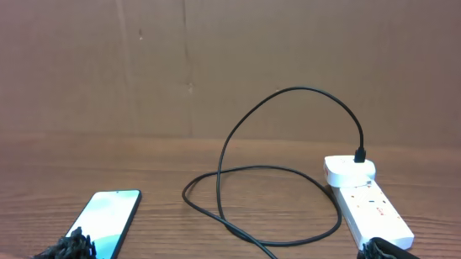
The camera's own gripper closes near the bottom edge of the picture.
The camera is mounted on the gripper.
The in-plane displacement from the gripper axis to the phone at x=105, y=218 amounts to 0.179 meters left and 0.171 meters down.
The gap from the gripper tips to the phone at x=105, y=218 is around 0.338 meters.
